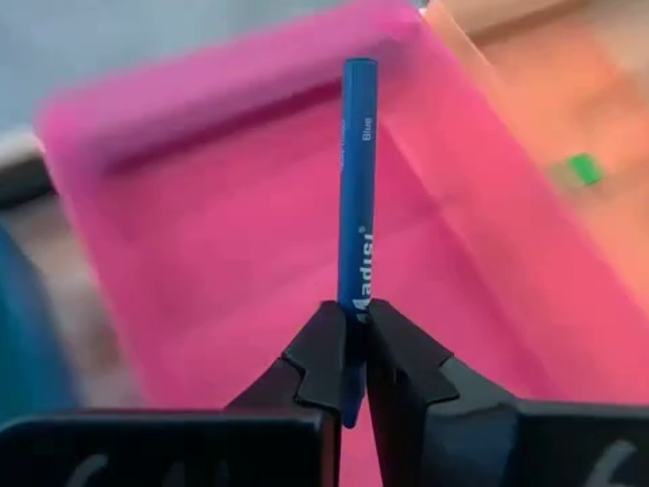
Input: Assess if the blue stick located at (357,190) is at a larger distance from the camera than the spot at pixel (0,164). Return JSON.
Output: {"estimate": false}
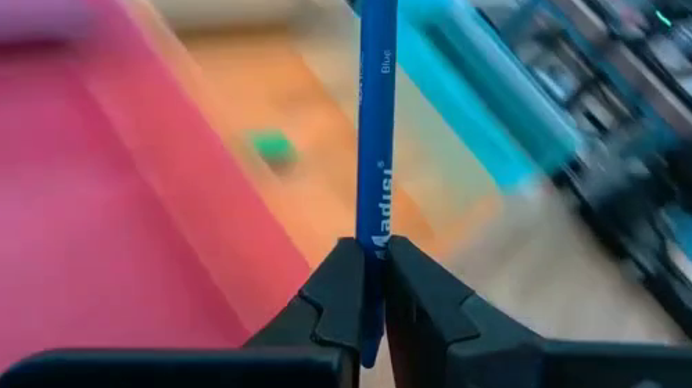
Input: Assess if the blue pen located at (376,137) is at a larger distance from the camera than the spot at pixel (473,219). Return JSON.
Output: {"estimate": false}
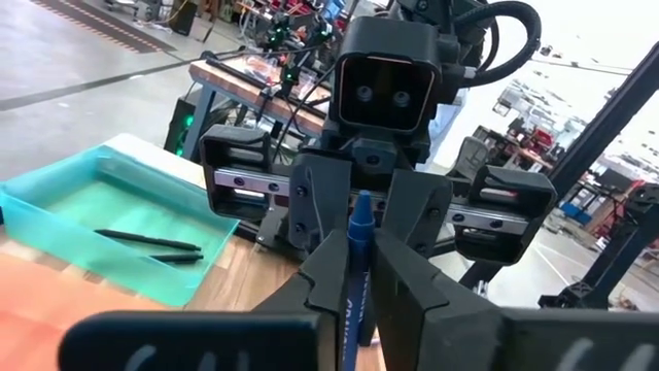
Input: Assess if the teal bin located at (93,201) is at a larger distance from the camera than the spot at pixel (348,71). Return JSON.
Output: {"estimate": true}
